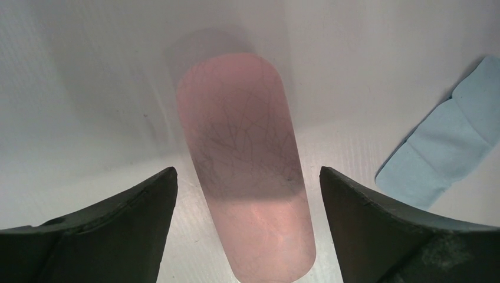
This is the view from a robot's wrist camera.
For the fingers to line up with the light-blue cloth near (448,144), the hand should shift 16.6cm right.
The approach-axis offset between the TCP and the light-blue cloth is 5.0cm.
